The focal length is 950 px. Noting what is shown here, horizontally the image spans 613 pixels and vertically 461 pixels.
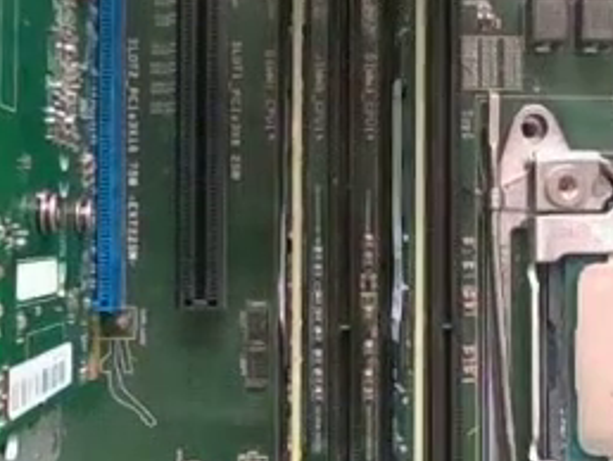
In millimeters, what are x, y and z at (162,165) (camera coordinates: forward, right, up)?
(192, -29, 13)

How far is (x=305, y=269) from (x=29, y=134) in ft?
0.222

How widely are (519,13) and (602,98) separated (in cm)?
2.5

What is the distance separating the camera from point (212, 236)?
0.188 metres

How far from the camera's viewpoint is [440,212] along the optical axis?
0.190 meters

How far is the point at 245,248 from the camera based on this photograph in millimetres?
191

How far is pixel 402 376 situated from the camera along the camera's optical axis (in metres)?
0.190

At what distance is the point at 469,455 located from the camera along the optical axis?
18.9cm

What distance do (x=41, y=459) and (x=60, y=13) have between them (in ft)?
0.240

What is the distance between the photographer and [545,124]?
0.191 m

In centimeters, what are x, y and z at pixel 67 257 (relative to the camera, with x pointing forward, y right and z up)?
(15.9, -3.9, -0.5)

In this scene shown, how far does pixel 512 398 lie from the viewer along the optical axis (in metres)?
0.188

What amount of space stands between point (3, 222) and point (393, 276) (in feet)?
0.276

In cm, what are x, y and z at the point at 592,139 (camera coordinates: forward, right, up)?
(19.2, 6.0, 1.9)

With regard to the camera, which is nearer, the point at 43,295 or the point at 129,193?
the point at 43,295

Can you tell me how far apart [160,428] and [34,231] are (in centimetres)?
6.5

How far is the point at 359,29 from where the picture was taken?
0.188 metres

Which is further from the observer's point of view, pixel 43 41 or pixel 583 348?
pixel 583 348

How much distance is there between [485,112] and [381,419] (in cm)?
6.6

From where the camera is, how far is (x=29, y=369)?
139 millimetres
